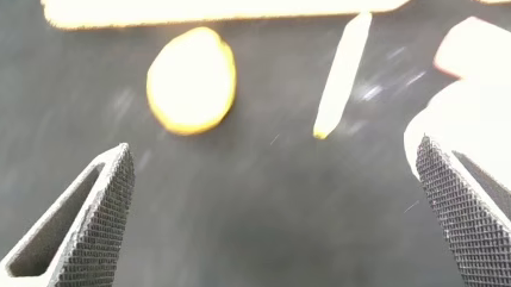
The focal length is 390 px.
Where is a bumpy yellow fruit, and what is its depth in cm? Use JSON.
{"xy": [192, 72], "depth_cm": 30.7}
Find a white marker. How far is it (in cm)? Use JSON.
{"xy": [350, 48], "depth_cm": 40.5}
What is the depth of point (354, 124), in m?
0.361
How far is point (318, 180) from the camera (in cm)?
32.8
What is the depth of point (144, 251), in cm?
28.5
